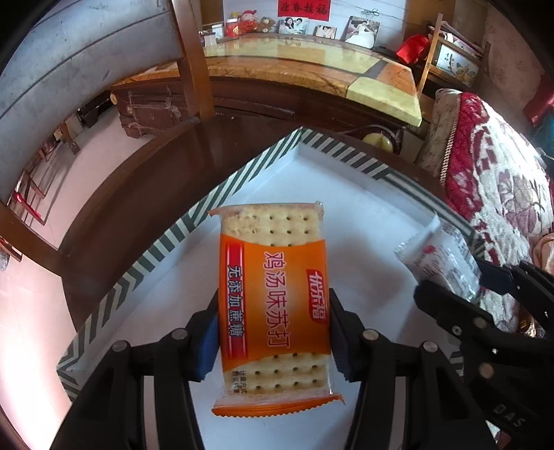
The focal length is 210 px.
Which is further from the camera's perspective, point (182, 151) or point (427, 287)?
point (182, 151)

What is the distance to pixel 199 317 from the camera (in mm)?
87

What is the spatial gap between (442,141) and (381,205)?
12.16 inches

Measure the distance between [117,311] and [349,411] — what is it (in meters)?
0.178

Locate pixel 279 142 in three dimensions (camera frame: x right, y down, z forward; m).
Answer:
(0.005, -0.089, 0.182)

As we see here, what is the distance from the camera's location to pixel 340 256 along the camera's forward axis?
0.160m

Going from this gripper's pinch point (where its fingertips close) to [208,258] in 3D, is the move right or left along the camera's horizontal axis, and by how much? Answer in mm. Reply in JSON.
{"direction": "left", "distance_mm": 50}

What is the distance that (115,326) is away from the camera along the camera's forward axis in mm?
121

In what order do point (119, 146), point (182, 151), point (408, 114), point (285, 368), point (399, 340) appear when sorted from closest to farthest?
point (285, 368) → point (399, 340) → point (182, 151) → point (408, 114) → point (119, 146)

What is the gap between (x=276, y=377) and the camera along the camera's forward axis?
83 millimetres

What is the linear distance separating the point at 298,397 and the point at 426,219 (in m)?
0.188

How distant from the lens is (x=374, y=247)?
163 millimetres

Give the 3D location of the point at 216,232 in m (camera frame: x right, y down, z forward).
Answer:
(-0.047, -0.005, 0.169)

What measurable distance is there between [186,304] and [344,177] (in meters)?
0.184

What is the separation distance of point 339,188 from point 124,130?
1596 mm

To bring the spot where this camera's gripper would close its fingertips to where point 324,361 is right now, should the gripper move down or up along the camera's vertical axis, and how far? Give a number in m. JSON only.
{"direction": "down", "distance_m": 0.023}

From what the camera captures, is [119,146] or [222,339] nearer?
[222,339]

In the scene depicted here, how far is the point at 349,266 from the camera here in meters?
0.155

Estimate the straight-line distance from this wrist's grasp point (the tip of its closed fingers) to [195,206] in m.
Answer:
0.081

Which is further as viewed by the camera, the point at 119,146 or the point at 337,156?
the point at 119,146

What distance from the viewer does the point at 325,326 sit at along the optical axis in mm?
92

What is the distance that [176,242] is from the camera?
14.5cm

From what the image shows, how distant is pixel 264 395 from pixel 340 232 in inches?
5.30

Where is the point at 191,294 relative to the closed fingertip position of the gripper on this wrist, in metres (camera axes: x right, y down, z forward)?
(-0.060, 0.006, 0.014)

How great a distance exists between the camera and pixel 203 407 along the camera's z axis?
4.02 inches

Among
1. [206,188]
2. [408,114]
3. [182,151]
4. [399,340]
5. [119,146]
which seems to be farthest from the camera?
[119,146]

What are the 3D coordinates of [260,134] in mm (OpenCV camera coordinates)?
(-18, -135, 252)
